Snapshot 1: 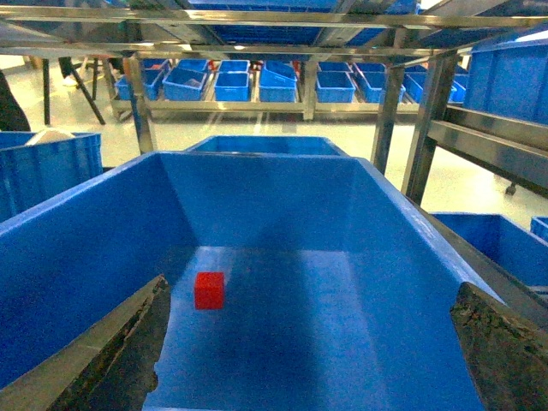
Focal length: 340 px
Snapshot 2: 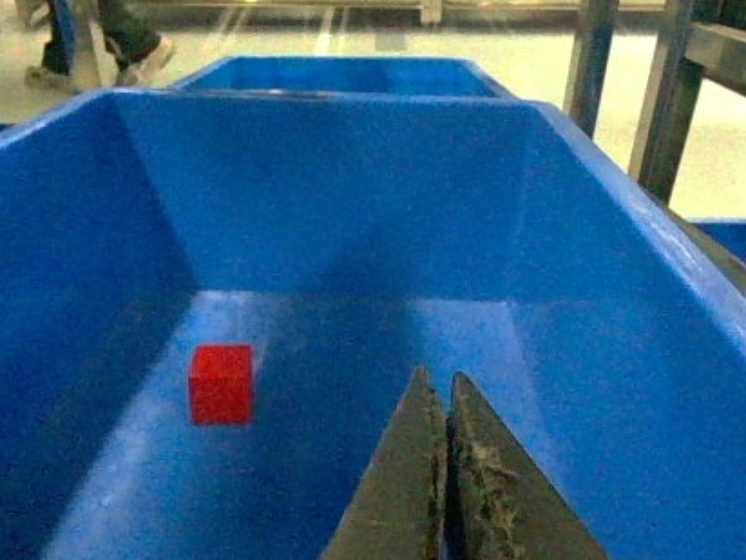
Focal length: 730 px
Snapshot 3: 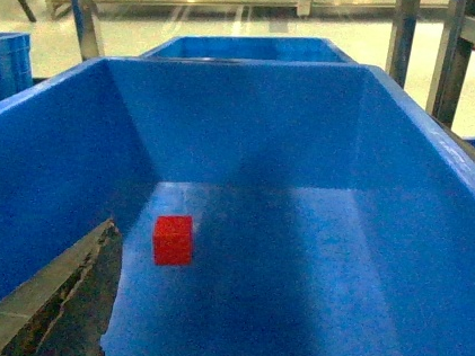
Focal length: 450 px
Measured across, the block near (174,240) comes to 3.9 cm.
